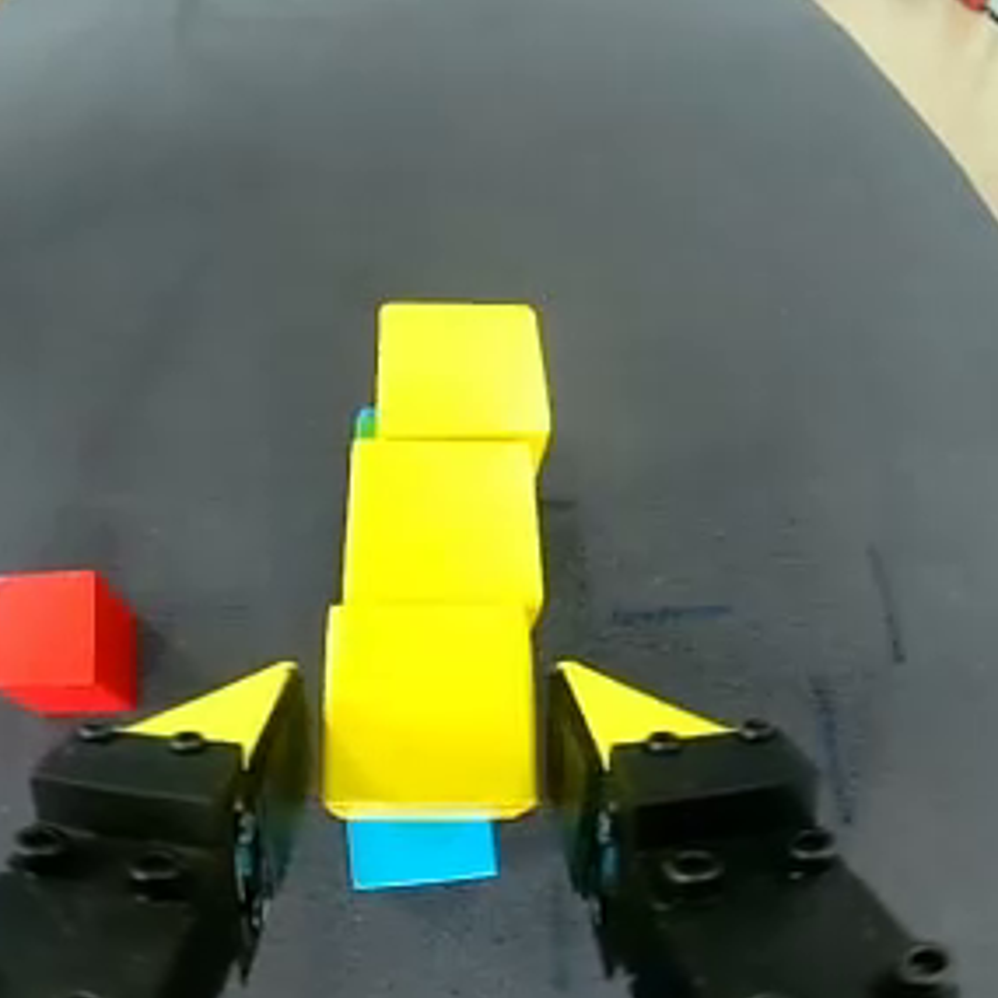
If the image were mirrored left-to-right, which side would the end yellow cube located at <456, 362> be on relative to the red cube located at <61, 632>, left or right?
Left
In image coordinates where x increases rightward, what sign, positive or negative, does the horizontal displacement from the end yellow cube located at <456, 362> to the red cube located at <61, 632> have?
Negative
